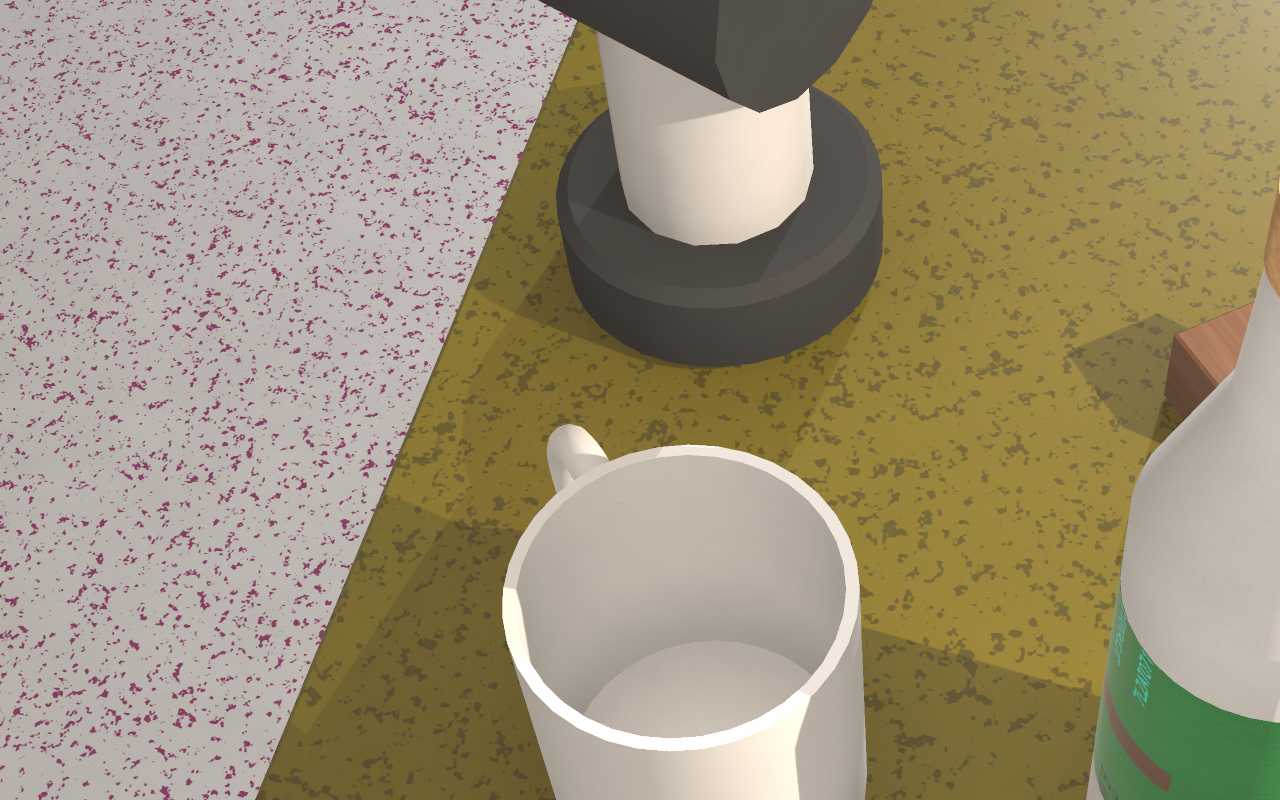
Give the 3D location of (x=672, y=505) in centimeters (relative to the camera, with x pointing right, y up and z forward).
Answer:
(0.8, -2.6, 48.6)

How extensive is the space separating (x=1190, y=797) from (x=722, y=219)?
225 millimetres

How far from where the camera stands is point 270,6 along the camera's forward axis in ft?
6.447

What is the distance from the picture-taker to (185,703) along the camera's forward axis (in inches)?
58.65

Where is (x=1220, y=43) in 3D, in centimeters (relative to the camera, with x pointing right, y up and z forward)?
(19.1, 11.7, 65.9)

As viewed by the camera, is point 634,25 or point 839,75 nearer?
point 634,25

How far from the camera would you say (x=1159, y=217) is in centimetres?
61.6

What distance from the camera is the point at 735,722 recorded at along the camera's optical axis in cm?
52.1

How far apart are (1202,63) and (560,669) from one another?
31.1 cm

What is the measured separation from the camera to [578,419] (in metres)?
0.592

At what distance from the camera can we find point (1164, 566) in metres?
0.375

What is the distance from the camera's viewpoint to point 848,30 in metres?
0.533

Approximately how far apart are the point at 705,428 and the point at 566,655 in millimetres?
107

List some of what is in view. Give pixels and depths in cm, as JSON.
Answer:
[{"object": "mug", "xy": [688, 629], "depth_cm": 53.2}]

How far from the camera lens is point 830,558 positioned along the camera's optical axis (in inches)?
18.23

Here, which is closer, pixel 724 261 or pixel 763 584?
pixel 763 584

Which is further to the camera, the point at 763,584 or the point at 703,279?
the point at 703,279

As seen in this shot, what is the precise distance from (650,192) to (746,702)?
0.489ft
